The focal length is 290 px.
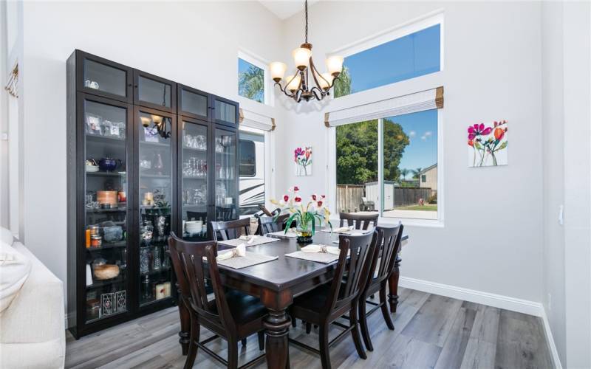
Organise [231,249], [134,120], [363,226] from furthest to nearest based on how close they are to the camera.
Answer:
1. [363,226]
2. [134,120]
3. [231,249]

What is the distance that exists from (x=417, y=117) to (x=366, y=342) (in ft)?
8.90

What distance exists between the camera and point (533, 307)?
9.06ft

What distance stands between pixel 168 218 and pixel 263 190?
6.05 ft

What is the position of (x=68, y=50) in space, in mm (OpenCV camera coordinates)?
(-2019, -1192, 2549)

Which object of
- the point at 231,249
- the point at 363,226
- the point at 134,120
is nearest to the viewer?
the point at 231,249

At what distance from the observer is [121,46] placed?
2881 millimetres

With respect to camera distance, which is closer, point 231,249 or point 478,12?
point 231,249

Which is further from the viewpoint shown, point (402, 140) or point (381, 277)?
point (402, 140)

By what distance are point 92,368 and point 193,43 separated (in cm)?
339

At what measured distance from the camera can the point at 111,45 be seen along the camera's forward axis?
9.21 ft

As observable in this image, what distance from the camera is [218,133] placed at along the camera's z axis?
341 cm

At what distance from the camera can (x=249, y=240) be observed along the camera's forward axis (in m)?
2.49

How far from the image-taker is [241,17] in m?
4.16

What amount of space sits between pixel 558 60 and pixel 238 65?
368cm

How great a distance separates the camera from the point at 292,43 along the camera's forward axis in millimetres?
4785

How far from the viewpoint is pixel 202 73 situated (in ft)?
11.9

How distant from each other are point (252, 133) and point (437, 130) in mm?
2584

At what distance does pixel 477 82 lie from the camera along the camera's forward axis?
3.09 metres

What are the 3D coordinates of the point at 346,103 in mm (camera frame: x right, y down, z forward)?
(738, -1163, 4125)

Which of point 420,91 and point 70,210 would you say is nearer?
point 70,210

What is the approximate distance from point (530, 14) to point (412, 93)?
124cm

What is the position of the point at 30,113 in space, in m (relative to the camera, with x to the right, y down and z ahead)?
(-2.19, -0.59, 2.37)
